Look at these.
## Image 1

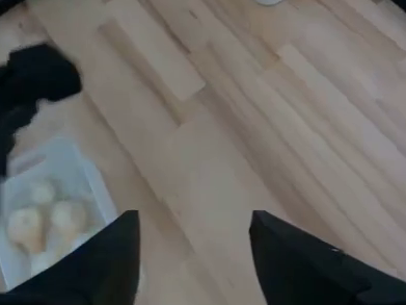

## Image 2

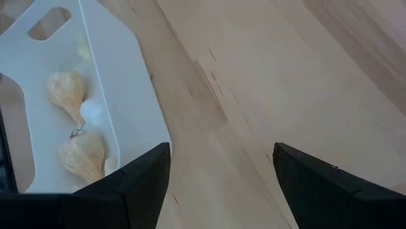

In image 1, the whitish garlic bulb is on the left.
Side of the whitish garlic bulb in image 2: left.
